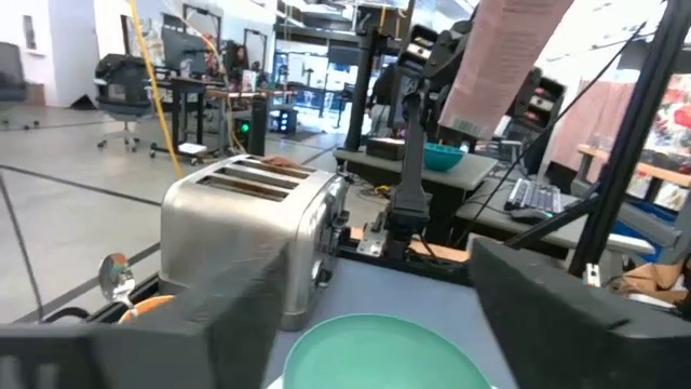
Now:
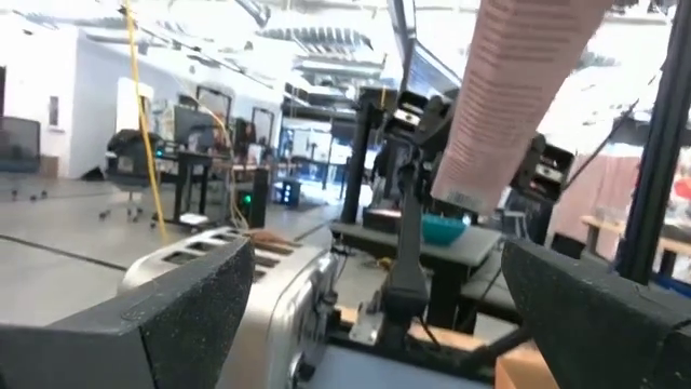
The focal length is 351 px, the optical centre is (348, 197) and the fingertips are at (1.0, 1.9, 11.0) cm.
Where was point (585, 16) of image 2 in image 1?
out of view
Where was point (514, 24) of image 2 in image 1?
out of view
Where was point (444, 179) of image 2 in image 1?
[451, 109]
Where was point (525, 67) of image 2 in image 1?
[525, 19]
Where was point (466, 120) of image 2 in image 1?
[474, 59]
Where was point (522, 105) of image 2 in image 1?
[520, 48]
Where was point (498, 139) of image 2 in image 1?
[498, 76]
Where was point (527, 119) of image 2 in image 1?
[524, 60]
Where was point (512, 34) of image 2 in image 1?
out of view
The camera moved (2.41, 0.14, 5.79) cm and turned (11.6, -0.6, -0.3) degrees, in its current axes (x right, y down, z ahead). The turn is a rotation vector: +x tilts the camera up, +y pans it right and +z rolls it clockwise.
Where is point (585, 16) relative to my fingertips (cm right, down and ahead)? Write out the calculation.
In image 1: out of view, so can't triangulate
Estimated depth ≈ 14.0 cm
Right of the camera ≈ 9.6 cm
Down from the camera ≈ -7.3 cm
From the fingertips = (right, down, depth) - fingertips = (9.6, -7.3, 14.0) - (1.0, 1.9, 11.0) = (8.6, -9.2, 3.0) cm
Would closing now pinch that exact spot? no
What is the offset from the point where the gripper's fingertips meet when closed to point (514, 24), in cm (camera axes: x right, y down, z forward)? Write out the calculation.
In image 1: out of view, so can't triangulate
Estimated depth ≈ 15.2 cm
Right of the camera ≈ 7.3 cm
Down from the camera ≈ -7.6 cm
From the fingertips = (right, down, depth) - fingertips = (7.3, -7.6, 15.2) - (1.0, 1.9, 11.0) = (6.3, -9.5, 4.2) cm
Would closing now pinch that exact spot? no
